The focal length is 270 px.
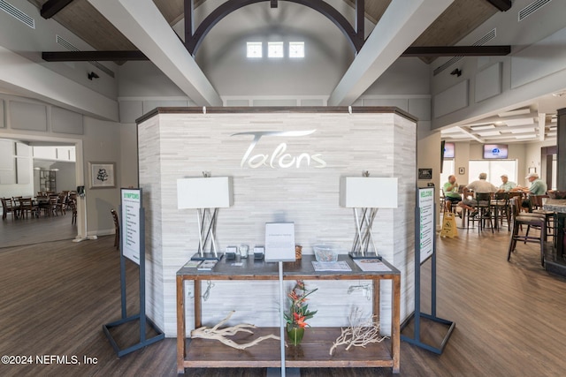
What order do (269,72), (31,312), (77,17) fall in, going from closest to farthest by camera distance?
(31,312) → (77,17) → (269,72)

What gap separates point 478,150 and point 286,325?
48.0 feet

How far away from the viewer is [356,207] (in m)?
2.34

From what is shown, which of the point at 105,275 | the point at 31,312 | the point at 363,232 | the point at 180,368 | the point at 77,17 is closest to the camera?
the point at 180,368

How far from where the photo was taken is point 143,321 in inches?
91.1

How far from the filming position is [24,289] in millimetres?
3553

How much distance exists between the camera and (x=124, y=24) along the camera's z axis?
2.85 m

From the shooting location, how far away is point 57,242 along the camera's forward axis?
6.09 metres

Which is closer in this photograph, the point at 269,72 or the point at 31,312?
the point at 31,312

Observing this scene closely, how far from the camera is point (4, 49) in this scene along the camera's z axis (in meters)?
4.14

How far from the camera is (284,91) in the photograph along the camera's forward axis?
7043mm

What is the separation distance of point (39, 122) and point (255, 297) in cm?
633

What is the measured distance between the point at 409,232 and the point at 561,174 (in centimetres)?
489

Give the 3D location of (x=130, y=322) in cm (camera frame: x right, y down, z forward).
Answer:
(-157, 139, 275)

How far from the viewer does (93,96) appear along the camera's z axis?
243 inches

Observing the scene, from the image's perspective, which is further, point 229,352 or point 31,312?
point 31,312

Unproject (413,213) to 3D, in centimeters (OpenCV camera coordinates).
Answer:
(137, 26, 281)

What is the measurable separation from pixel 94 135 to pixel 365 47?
257 inches

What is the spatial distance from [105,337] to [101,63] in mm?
6489

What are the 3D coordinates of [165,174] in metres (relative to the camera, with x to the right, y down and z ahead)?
(-1.05, -0.13, 2.39)

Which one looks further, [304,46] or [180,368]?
[304,46]

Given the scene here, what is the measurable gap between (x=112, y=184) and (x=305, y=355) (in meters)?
6.97

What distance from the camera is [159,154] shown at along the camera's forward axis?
2385 millimetres
